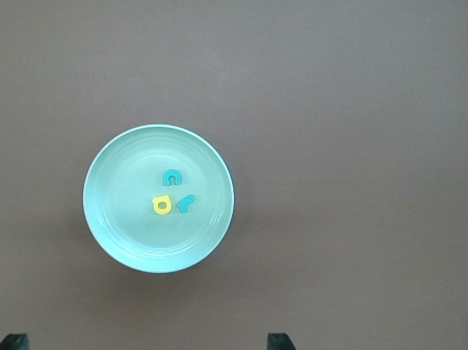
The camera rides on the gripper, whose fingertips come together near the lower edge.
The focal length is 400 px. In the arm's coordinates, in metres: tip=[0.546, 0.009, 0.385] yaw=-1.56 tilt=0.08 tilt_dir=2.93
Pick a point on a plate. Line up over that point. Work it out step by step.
Plate: at (158, 190)
Spot straight below the gripper: (172, 188)
Offset right in the picture ≈ -0.019 m
Offset up in the picture ≈ -0.003 m
Picture right, in the arm's axes = (cos(yaw), sin(yaw)) = (cos(-1.56), sin(-1.56)) = (0.011, -1.000)
Picture up, in the arm's axes = (-sin(yaw), cos(yaw)) = (1.000, 0.011)
Move = offset right · picture right + offset up · picture up = -0.019 · (0.011, -1.000) + (-0.003) · (1.000, 0.011) = (-0.003, 0.019) m
Goal = tip + move = (0.546, 0.009) + (-0.003, 0.019) = (0.543, 0.028) m
Length of the move = √((-0.003)² + 0.019²) = 0.019 m
Lined up before the move (within 0.02 m)? 0.019 < 0.02, so yes
